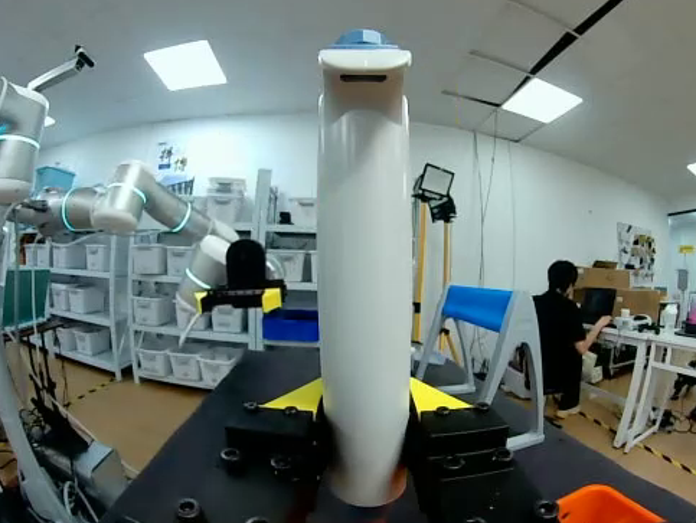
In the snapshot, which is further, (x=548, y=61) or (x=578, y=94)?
(x=578, y=94)

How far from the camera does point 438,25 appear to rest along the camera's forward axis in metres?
1.448

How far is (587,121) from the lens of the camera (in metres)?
2.096

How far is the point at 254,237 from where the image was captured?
217.6cm

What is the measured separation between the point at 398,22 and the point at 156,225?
234.5 centimetres

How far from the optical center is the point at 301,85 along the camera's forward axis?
2313 millimetres

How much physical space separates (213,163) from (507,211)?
305.6 centimetres

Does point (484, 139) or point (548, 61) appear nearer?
point (548, 61)

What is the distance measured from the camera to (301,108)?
2.728m

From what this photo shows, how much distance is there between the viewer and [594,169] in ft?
9.925

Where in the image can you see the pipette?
[363, 265]

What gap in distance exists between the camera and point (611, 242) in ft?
9.788

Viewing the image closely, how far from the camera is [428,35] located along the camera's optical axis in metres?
1.568

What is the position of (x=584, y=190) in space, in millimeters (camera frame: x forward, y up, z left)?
(2986, 953, -3026)

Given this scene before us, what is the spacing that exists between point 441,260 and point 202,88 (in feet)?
9.093

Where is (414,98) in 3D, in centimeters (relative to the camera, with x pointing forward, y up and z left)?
(242.8, 147.9, -57.4)

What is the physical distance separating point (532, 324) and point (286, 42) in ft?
7.403

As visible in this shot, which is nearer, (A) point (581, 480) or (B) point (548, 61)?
(A) point (581, 480)
